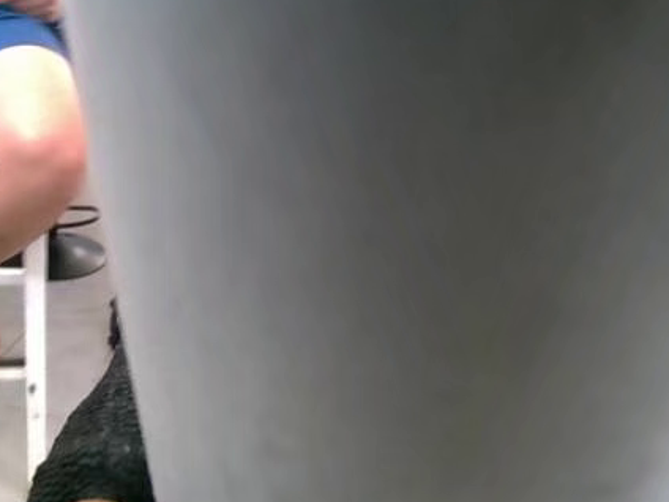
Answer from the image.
Can you tell how far the surface at column 622, row 373 is from the camera? In centimetres, please. A rough figure will do. Number only.
Answer:
5
The surface at column 625, row 325 is how far from the camera? In centimetres, please. A rough figure will do. Number only.
Answer:
5
What's the camera's distance to the surface at column 311, row 280? In centimetres, please. A rough figure will do. Number only.
Answer:
5
From where this photo was taken, how far away is the surface at column 598, row 204? In centimetres, please. A rough figure will do. Number only.
Answer:
4
how far away is the surface at column 226, row 330 from the camera in this shot
In centimetres, please. A rough figure will do. Number only.
Answer:
5
How far is the surface at column 125, row 116 from where the picture was taken? In centimetres, please. A rough figure will do. Number only.
Answer:
5
The surface at column 576, row 108 is how far from the camera? In centimetres, please. A rough figure will do. Number only.
Answer:
4
